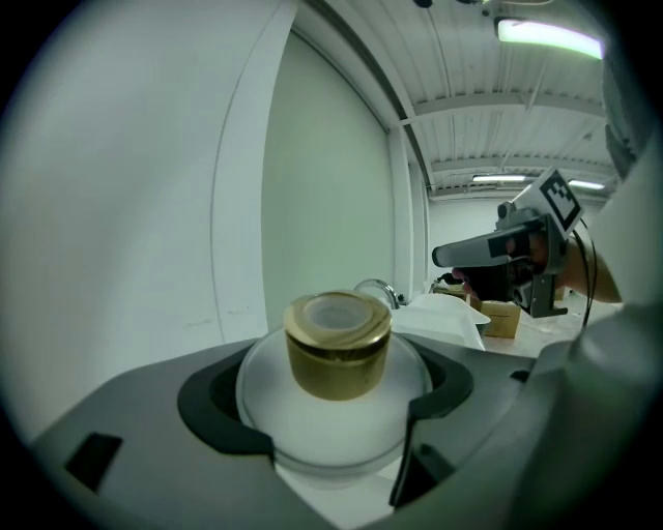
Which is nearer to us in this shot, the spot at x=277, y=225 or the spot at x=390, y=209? The spot at x=277, y=225.
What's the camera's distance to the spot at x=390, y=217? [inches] About 57.7 inches.
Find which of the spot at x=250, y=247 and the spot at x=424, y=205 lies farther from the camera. The spot at x=424, y=205.
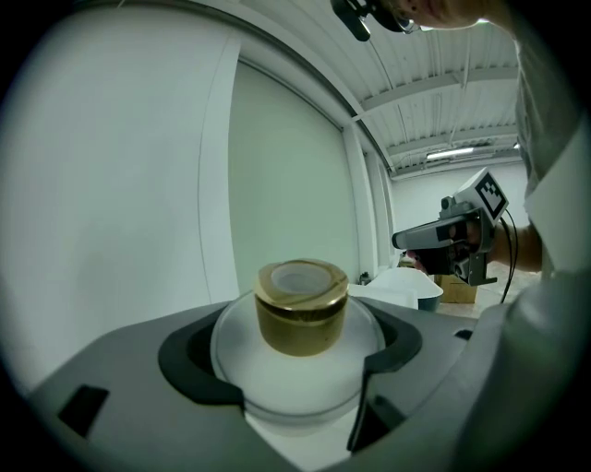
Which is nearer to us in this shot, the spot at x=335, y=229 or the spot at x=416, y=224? The spot at x=335, y=229.
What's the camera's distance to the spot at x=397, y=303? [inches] About 23.4 inches.
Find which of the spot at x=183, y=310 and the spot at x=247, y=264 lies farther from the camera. The spot at x=247, y=264.
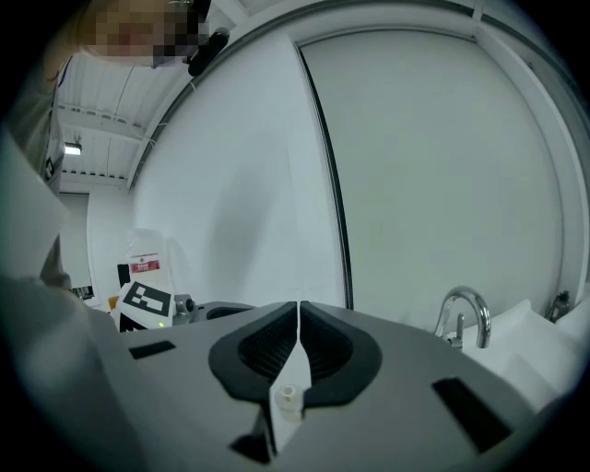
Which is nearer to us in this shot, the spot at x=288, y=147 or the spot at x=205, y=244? The spot at x=288, y=147.
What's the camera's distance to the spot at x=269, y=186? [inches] About 16.5 inches.
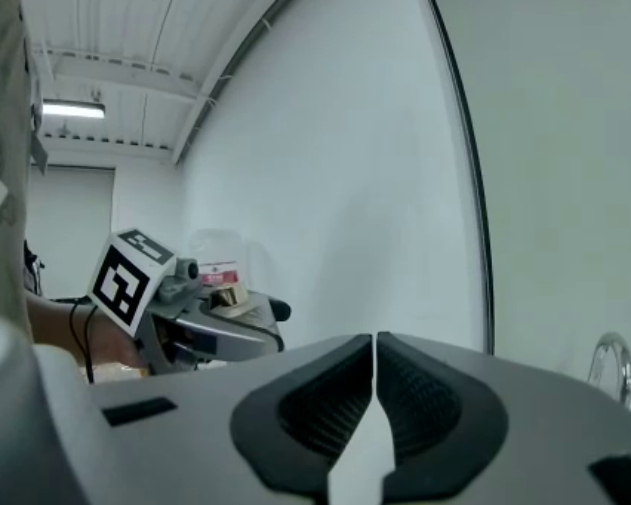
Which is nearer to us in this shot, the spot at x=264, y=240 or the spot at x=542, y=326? The spot at x=542, y=326.
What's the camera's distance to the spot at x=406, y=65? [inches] About 17.4 inches.
